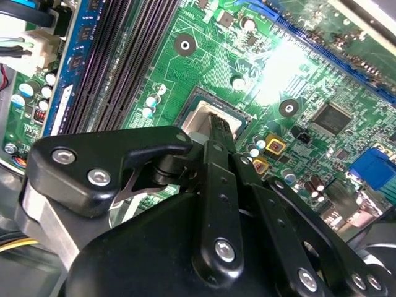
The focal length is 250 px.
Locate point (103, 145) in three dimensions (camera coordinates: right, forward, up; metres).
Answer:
(-0.032, 0.084, 0.000)

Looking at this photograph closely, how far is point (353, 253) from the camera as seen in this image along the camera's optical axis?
0.307 feet

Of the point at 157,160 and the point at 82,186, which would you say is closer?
the point at 82,186

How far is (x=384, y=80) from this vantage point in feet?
0.36

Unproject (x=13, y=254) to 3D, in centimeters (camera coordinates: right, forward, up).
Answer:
(-16.9, 22.2, -9.9)

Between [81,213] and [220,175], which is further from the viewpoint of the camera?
[220,175]

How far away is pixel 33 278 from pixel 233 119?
226 millimetres

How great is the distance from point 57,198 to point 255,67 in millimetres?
122

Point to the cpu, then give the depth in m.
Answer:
(199, 117), 0.154 m

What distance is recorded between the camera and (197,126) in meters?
0.16

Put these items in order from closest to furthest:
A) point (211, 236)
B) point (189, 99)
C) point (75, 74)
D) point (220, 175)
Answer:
point (211, 236)
point (220, 175)
point (75, 74)
point (189, 99)

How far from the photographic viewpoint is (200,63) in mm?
143

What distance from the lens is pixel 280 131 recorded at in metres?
0.16

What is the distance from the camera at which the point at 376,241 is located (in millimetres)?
133

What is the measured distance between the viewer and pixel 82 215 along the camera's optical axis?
0.07 meters

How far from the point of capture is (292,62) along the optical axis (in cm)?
14.2

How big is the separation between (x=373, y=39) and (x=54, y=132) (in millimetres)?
154

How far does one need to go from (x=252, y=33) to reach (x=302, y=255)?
0.11 m
